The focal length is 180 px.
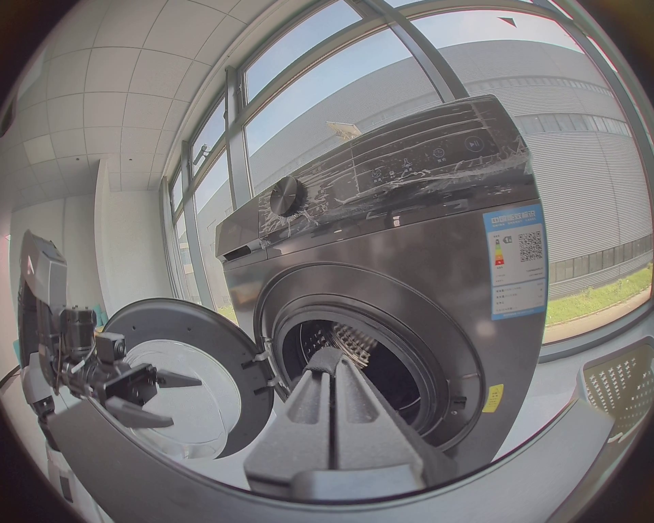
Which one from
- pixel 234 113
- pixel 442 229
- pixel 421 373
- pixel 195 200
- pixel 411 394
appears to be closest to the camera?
pixel 442 229

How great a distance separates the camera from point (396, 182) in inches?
6.38

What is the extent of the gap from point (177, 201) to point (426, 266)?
3.71 metres

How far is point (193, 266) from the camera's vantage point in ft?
6.66

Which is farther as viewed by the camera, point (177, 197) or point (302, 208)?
point (177, 197)

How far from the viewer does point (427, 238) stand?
162 mm

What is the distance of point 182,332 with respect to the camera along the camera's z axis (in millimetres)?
277

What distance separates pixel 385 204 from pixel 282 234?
155 mm

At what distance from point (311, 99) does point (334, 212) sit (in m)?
1.21

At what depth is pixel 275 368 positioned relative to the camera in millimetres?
369

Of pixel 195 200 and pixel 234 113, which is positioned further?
pixel 195 200

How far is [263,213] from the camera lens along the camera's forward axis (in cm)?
28.3

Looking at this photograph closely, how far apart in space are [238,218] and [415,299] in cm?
34.4

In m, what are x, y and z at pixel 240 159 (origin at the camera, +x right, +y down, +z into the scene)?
(-0.719, -0.831, 1.242)

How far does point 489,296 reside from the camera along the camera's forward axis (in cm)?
13.7

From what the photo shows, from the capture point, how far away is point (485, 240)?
0.13m

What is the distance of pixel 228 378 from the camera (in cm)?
30.7

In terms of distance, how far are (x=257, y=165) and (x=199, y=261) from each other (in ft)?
5.37

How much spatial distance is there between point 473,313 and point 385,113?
956 mm

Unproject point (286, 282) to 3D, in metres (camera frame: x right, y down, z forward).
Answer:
(-0.067, 0.035, 0.286)

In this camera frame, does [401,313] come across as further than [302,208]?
No

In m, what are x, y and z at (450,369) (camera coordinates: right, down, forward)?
(0.152, 0.135, 0.171)

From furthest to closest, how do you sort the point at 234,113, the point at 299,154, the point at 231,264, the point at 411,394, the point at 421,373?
the point at 234,113, the point at 299,154, the point at 231,264, the point at 411,394, the point at 421,373
